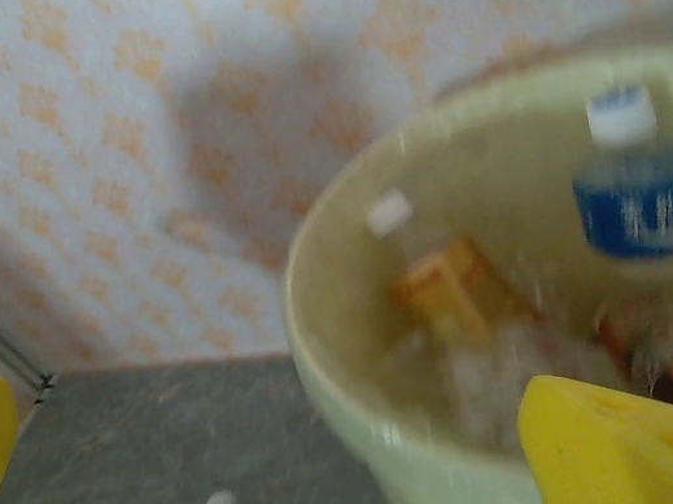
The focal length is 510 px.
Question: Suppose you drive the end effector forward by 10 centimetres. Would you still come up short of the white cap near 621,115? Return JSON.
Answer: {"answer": true}

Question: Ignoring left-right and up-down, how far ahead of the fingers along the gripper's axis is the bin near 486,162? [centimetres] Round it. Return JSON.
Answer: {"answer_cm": 27}

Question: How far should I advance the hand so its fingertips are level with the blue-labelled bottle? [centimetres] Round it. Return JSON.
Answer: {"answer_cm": 19}

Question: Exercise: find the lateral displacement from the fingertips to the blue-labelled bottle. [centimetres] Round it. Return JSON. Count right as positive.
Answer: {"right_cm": 20}

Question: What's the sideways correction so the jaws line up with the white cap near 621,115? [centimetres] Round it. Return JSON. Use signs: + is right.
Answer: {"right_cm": 20}

